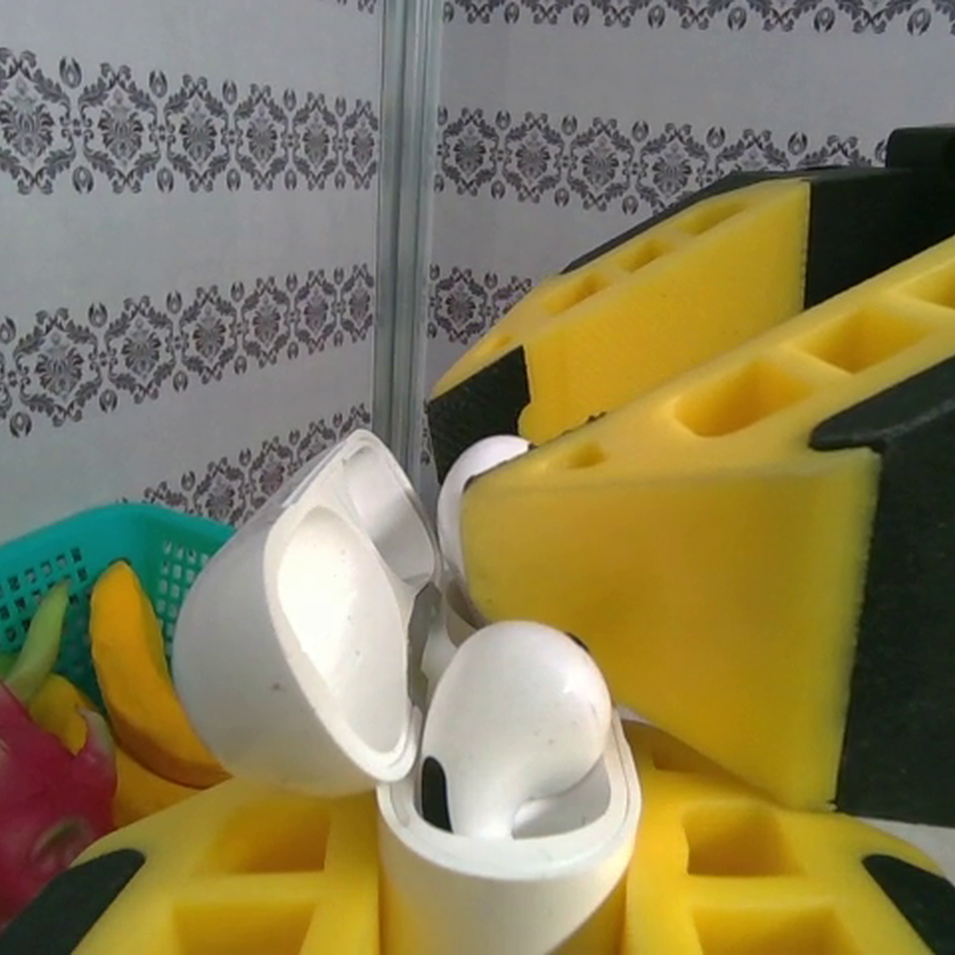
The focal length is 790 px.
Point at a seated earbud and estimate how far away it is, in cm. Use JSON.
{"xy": [522, 707], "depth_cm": 5.9}
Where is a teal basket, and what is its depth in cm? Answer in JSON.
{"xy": [164, 546], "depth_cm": 50.9}
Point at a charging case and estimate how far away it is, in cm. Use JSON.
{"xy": [279, 721], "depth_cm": 5.2}
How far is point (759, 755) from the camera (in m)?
0.07
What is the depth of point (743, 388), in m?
0.07
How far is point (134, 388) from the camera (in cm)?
51.8
